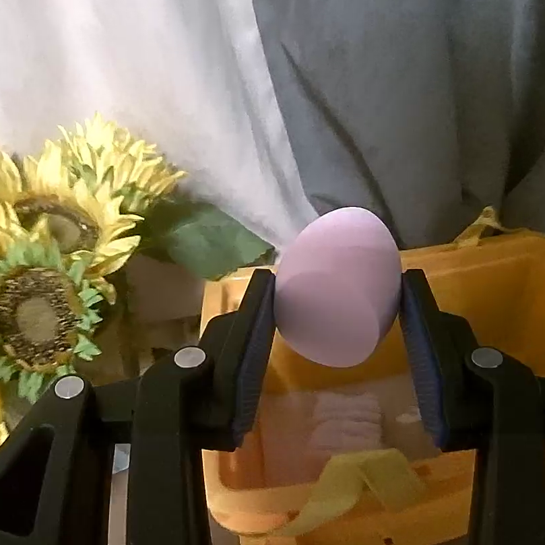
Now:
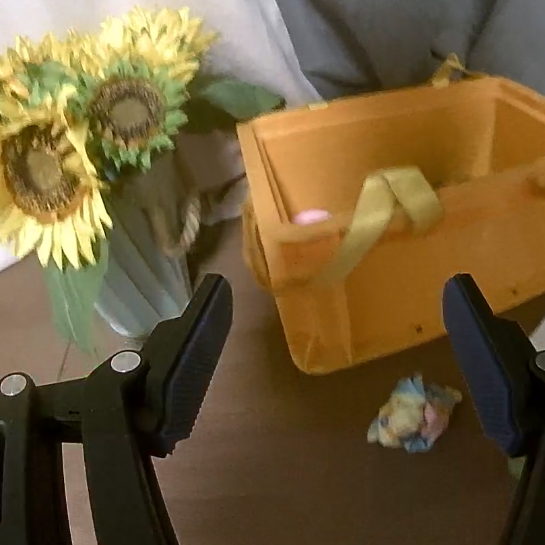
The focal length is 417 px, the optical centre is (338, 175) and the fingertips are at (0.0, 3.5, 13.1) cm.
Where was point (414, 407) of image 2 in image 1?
out of view
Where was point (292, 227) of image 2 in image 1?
[236, 496]
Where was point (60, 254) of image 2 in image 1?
out of view
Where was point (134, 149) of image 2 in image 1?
[39, 374]
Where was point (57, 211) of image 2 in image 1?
out of view
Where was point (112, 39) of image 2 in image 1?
[49, 173]
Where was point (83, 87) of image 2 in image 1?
out of view
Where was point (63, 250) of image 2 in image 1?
out of view
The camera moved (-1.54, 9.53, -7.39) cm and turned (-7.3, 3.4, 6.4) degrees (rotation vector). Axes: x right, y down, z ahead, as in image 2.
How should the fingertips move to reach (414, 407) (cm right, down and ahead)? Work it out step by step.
Match in image 1: out of view, so can't triangulate
Depth: about 21.9 cm
Right of the camera: about 4.5 cm
Down from the camera: about 13.9 cm
Offset = (right, down, depth) - fingertips = (4.5, 13.9, 21.9) - (0.0, 3.5, 13.1) = (4.5, 10.4, 8.8) cm
Between the fingers? no
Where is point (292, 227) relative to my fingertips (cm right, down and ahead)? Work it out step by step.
Match in image 1: (236, 496)
Lens distortion: too large to triangulate
Depth: about 22.5 cm
Right of the camera = (x - centre x) * depth / focal length = (292 - 338) * 22.5 / 417 = -2.5 cm
Down from the camera = (y - centre y) * depth / focal length = (227 - 175) * 22.5 / 417 = 2.8 cm
Offset = (right, down, depth) - fingertips = (-2.5, 2.8, 22.5) - (0.0, 3.5, 13.1) = (-2.5, -0.7, 9.4) cm
Between the fingers? no
